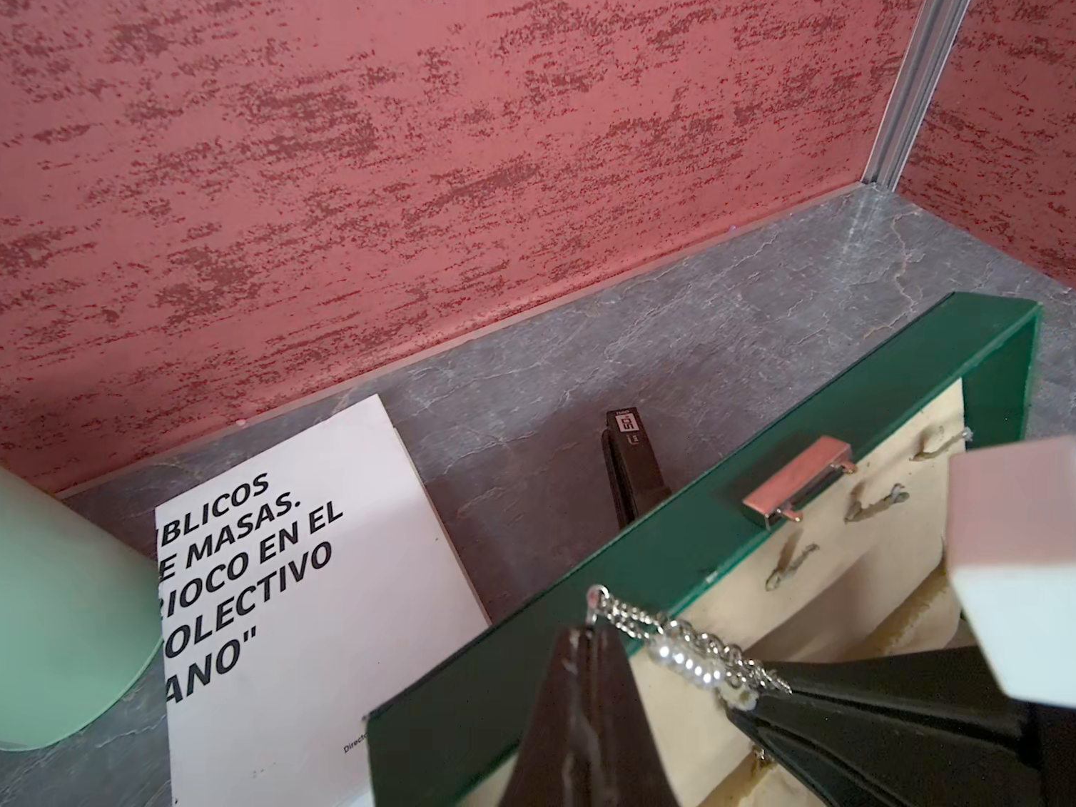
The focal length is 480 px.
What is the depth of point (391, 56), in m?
0.334
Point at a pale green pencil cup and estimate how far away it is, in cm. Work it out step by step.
Location: (33, 600)
Endpoints: (33, 488), (33, 748)
Size in pixels = 748 - 488 = 260 px
Actual size ≈ 13.8 cm
Depth = focal length × actual size / size in pixels = 480 × 13.8 / 260 = 25.5 cm
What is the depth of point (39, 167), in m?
0.285
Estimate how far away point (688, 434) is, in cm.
39.0
